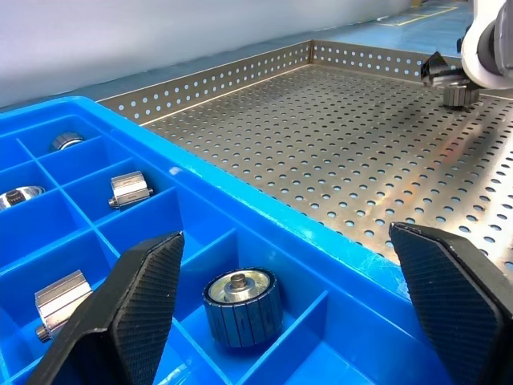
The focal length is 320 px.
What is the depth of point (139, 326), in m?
0.070
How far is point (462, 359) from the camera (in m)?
0.070
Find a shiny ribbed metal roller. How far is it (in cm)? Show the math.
Pixel: (241, 298)
Opposite edges: (237, 270), (249, 346)
Span in the image = √((249 - 237)² + (346 - 270)²) = 77 px
Physical span ≈ 3.5 cm
Depth = focal length · physical span / span in the image = 320 · 3.5 / 77 = 14.5 cm
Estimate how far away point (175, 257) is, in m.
0.096
